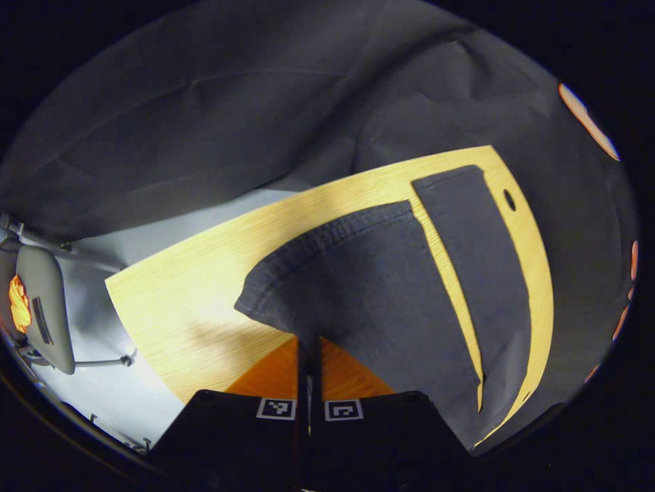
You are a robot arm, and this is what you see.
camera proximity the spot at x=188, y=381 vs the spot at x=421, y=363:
spot at x=188, y=381
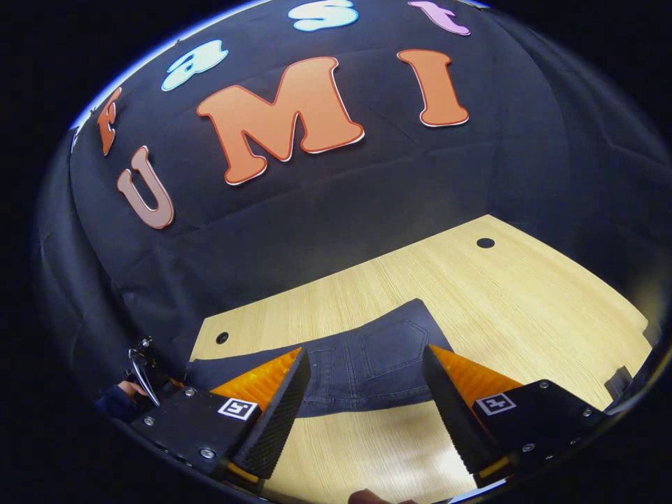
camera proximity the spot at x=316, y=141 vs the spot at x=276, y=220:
spot at x=316, y=141
